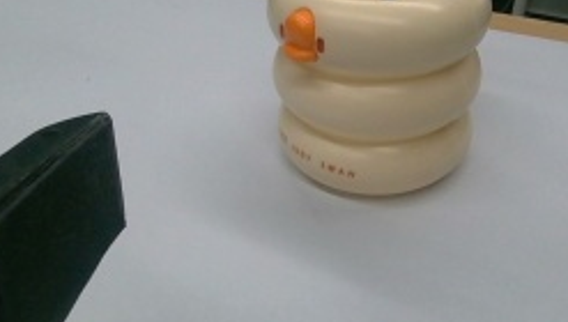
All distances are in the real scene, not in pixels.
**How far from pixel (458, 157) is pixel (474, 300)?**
7.3 cm

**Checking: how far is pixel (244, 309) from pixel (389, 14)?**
12.8 cm

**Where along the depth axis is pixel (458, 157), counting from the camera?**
24.1 cm

